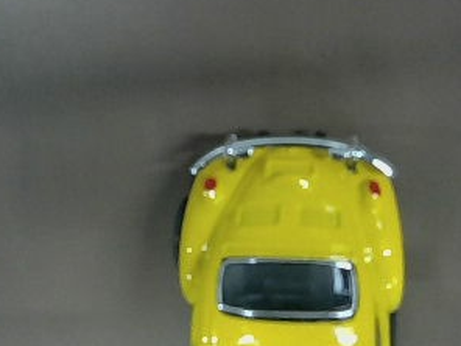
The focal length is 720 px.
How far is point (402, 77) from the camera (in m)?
0.151
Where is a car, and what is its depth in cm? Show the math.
Position in the image: (288, 251)
Edges: (193, 330), (390, 329)
Size in pixels = sqrt((390 - 193)**2 + (330 - 329)**2) = 197 px
True size ~ 4.0 cm
Depth = focal length * true size / size in pixels = 720 * 4.0 / 197 = 14.6 cm
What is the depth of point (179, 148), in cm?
16.6
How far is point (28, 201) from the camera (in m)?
0.177
